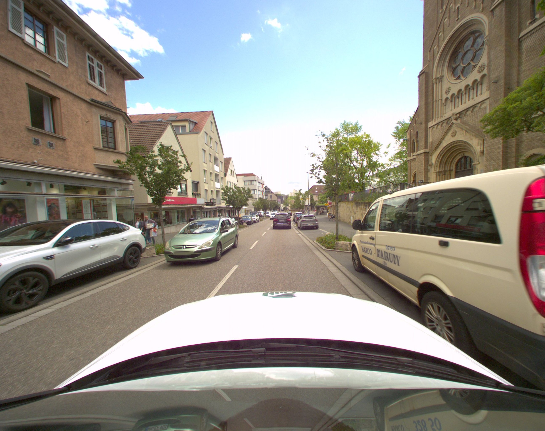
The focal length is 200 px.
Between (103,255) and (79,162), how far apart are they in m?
7.08

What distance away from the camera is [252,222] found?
32455 mm

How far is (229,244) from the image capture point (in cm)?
864

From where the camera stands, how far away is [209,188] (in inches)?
1173

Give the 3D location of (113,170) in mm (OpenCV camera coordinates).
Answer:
(-9044, -2377, 11322)

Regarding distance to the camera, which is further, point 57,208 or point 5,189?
point 57,208

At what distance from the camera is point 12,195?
7.02m

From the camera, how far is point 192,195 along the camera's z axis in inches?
968

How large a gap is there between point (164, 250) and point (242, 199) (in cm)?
1722

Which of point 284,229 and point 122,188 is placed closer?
point 122,188

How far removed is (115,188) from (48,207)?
3511 mm

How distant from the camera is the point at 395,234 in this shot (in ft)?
10.00

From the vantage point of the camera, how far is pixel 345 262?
617 centimetres

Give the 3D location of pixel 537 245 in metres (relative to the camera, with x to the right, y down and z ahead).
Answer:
(1.76, 0.21, 1.38)

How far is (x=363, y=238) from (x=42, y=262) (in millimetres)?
6480

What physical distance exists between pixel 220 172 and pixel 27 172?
2871 cm

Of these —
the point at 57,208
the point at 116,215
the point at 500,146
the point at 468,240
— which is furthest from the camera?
the point at 500,146

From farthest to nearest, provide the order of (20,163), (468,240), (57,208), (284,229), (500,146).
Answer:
(284,229)
(500,146)
(57,208)
(20,163)
(468,240)

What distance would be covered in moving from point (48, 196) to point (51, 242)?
601 centimetres

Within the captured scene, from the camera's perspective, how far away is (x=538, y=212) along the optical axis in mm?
1385

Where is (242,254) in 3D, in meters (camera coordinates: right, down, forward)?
(-1.28, 1.51, 7.72)

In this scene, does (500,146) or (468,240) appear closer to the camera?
(468,240)

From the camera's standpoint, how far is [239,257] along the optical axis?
7.41 metres
